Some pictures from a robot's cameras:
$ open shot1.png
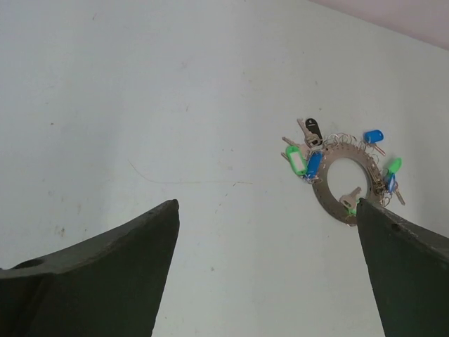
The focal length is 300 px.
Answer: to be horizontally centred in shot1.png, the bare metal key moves left.
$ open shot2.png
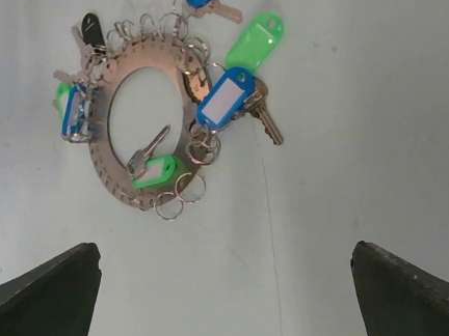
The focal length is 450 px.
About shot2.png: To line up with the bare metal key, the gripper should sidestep left.
